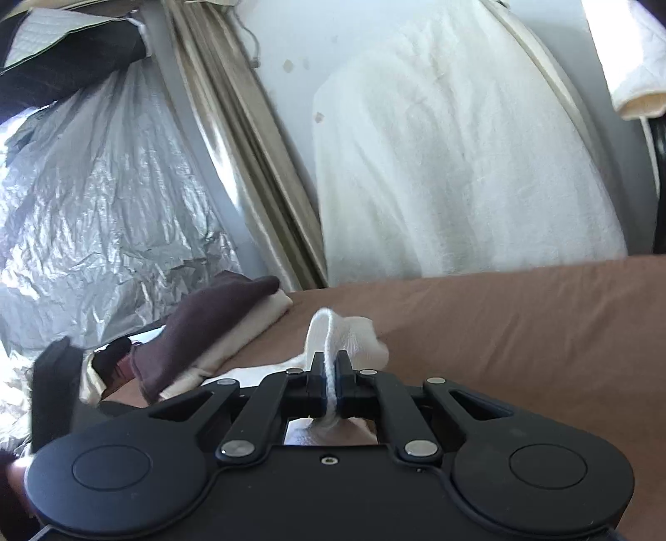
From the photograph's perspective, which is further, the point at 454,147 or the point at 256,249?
the point at 256,249

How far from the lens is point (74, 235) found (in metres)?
0.86

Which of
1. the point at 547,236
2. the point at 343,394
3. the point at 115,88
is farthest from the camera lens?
the point at 115,88

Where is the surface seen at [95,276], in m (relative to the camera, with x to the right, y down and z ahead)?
(-0.848, -0.037, 0.891)

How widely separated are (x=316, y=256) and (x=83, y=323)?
3.342 feet

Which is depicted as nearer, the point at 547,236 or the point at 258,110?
the point at 547,236

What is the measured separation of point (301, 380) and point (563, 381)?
0.751 feet

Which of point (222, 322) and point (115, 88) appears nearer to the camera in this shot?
point (222, 322)

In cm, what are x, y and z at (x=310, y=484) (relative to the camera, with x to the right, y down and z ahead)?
(-0.3, 3.7, 4.9)

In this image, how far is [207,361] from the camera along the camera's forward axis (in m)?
0.52

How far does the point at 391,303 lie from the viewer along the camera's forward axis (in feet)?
1.58

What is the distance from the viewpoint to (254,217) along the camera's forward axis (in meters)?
1.23

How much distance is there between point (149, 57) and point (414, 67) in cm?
136.8

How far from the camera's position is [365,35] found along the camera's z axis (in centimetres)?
87.5

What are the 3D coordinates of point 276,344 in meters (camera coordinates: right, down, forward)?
(-0.093, 0.102, 0.541)

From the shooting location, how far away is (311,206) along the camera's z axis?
1.44 metres

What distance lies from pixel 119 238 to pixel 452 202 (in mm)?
1119

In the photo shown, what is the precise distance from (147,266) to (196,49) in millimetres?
1113

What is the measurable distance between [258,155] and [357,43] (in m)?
0.68

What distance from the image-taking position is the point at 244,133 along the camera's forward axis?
1.26 metres

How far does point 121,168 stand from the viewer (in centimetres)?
99.1

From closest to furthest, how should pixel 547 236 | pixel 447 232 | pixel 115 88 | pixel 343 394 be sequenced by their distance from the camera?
1. pixel 343 394
2. pixel 547 236
3. pixel 447 232
4. pixel 115 88

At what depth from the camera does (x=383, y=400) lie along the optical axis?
79 millimetres
